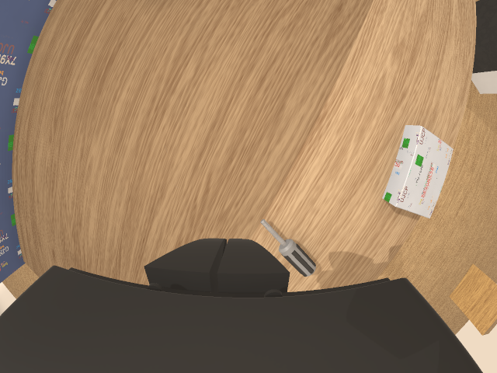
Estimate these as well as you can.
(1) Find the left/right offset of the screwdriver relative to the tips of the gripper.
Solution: 7 cm to the right
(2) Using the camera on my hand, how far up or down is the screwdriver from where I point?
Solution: 9 cm down
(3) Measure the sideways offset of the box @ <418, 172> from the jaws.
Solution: 22 cm to the right
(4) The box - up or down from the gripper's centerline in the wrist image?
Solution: Up
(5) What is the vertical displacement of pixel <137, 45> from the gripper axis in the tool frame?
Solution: 18 cm up
